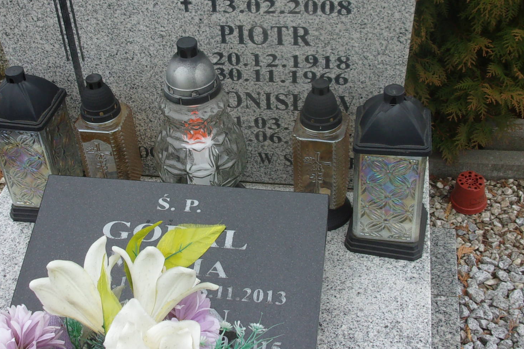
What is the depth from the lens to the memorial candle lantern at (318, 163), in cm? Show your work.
Opposite edges: (321, 77), (328, 230)
True size across the view ≈ 28.0 cm
Apparent size = sqrt((328 - 321)^2 + (230 - 77)^2) = 153 px
Focal length ≈ 750 px
Depth = focal length * true size / apparent size = 750 * 28.0 / 153 = 137.3 cm
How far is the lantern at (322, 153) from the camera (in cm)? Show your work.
Opposite edges: (322, 76), (328, 229)
True size across the view ≈ 27.9 cm
Apparent size = sqrt((328 - 322)^2 + (229 - 76)^2) = 153 px
Depth = focal length * true size / apparent size = 750 * 27.9 / 153 = 136.8 cm
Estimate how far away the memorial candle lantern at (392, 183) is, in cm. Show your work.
Opposite edges: (398, 84), (384, 256)
True size across the view ≈ 29.5 cm
Apparent size = sqrt((398 - 384)^2 + (256 - 84)^2) = 173 px
Depth = focal length * true size / apparent size = 750 * 29.5 / 173 = 127.9 cm
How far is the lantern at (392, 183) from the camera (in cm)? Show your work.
Opposite edges: (398, 84), (384, 256)
True size across the view ≈ 29.5 cm
Apparent size = sqrt((398 - 384)^2 + (256 - 84)^2) = 173 px
Depth = focal length * true size / apparent size = 750 * 29.5 / 173 = 127.9 cm
